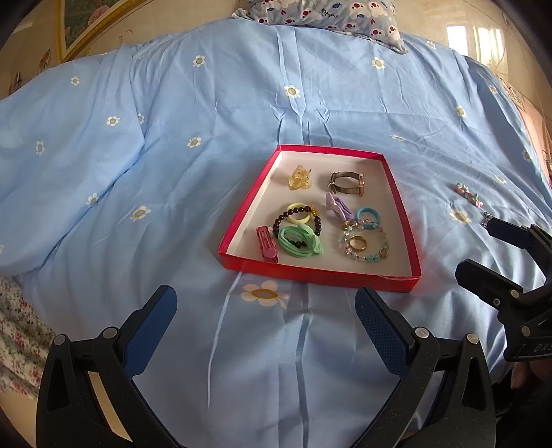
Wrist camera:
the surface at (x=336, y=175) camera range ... 34.3 centimeters.
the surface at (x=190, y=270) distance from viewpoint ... 22.9 centimeters.
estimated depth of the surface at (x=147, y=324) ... 7.0 centimeters.
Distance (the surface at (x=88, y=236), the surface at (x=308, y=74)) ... 72.4 centimeters.
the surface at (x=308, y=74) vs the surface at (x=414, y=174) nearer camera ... The surface at (x=414, y=174).
